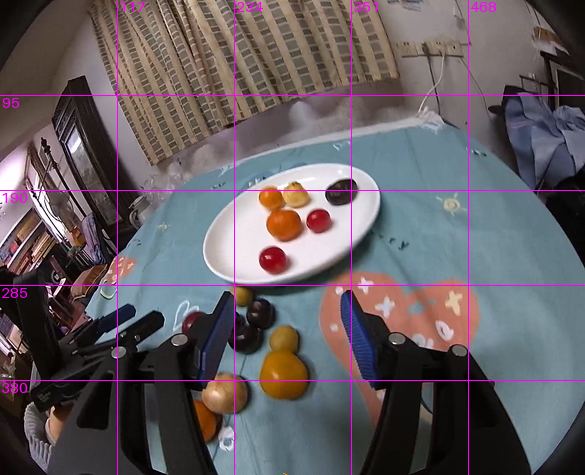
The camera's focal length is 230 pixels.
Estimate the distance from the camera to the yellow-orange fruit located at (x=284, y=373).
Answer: 143 mm.
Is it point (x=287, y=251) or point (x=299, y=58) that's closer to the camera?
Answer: Point (x=287, y=251).
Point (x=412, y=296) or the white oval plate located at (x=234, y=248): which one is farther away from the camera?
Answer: The white oval plate located at (x=234, y=248).
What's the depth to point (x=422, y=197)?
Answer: 257 mm.
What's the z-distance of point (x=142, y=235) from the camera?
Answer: 534 mm.
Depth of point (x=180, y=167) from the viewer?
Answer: 1274 mm.
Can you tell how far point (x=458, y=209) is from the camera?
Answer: 213 mm.
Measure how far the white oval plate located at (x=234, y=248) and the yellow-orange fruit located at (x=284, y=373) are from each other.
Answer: 218 mm.
